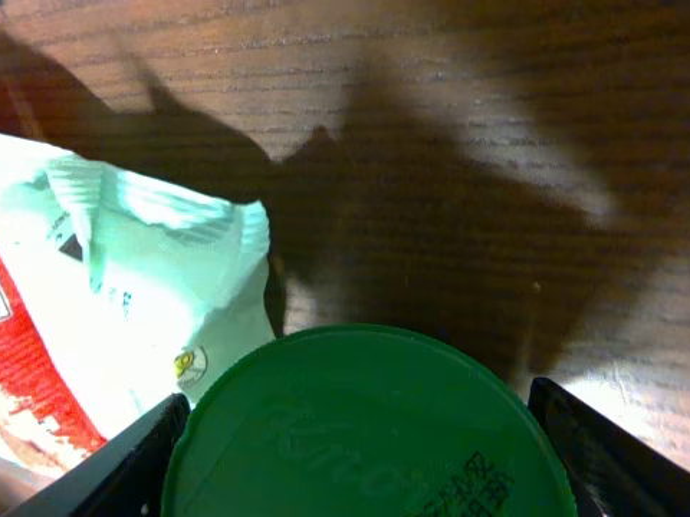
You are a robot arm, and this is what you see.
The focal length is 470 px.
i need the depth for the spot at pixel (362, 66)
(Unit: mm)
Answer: 77 mm
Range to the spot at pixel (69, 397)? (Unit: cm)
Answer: 13.8 cm
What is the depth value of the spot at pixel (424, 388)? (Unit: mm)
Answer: 77 mm
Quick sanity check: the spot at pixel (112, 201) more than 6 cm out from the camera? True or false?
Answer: true
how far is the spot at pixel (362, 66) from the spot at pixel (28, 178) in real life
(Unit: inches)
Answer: 3.0 in
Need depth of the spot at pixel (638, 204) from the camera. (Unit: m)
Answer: 0.071 m
